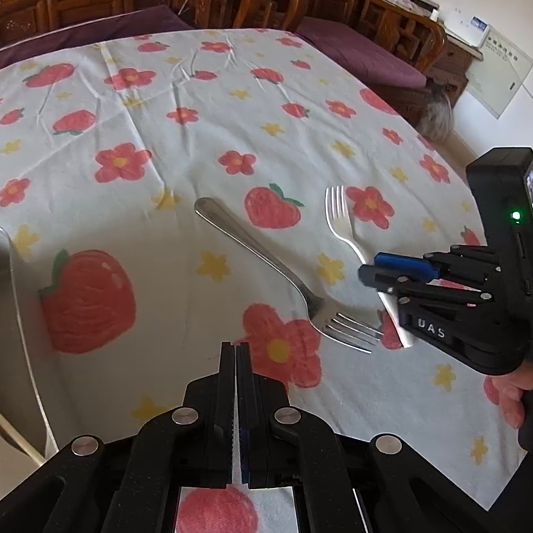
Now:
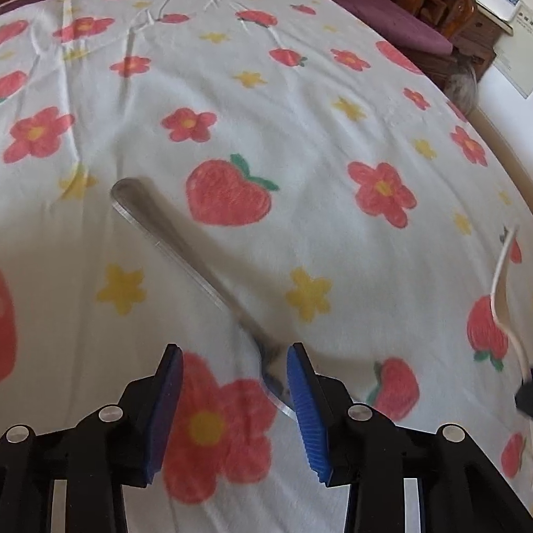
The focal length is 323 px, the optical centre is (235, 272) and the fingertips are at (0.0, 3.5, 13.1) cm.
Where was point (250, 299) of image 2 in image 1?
[298, 272]
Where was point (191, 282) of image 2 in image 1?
[260, 261]
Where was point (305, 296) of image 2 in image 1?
[328, 270]
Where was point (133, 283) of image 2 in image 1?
[221, 262]
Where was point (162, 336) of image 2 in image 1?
[245, 295]
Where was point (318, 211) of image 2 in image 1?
[329, 219]
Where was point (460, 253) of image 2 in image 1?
[428, 245]
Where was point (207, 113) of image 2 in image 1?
[248, 154]
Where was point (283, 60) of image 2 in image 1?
[293, 113]
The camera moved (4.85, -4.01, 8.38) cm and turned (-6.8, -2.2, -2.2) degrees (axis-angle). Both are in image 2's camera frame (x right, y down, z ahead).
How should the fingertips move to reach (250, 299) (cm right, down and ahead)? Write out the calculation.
In image 1: (298, 272)
Lens distortion: small
With the camera's turn undone = (298, 272) rotated by (6.8, 2.2, 2.2) degrees = (312, 236)
Shift in y = 236 - 299 = -63 px
Pixels from centre = 236 - 272 = -36 px
Depth = (focal length * move down - pixels from centre * move ahead) / shift = (323 * (-4.01) - (-36) * 8.38) / (-63) = (-1295.23 - (-301.68)) / (-63) = -993.55 / (-63) = 15.8 cm
Right of the camera = (x - centre x) * depth / focal length = (250 - 235) * 15.8 / 323 = 0.7 cm
Down from the camera = (y - centre y) * depth / focal length = (299 - 272) * 15.8 / 323 = 1.3 cm
Offset = (right, down, depth) - fingertips = (0.7, 1.3, 15.8) - (0.0, 3.5, 13.1) = (0.7, -2.2, 2.7) cm
Between the fingers? no
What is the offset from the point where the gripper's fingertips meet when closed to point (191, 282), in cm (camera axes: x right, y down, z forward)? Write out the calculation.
In image 1: (260, 261)
Lens distortion: small
With the camera's turn undone = (260, 261) rotated by (6.8, 2.2, 2.2) degrees = (274, 223)
Shift in x = 274 - 191 = 83 px
Pixels from centre = 274 - 235 = 39 px
Depth = (focal length * move right - pixels from centre * move ahead) / shift = (323 * 4.85 - 39 * 8.38) / 83 = (1566.55 - 326.82) / 83 = 1239.73 / 83 = 14.9 cm
Right of the camera = (x - centre x) * depth / focal length = (191 - 235) * 14.9 / 323 = -2.0 cm
Down from the camera = (y - centre y) * depth / focal length = (282 - 272) * 14.9 / 323 = 0.5 cm
Offset = (right, down, depth) - fingertips = (-2.0, 0.5, 14.9) - (0.0, 3.5, 13.1) = (-2.0, -3.0, 1.8) cm
Between the fingers? no
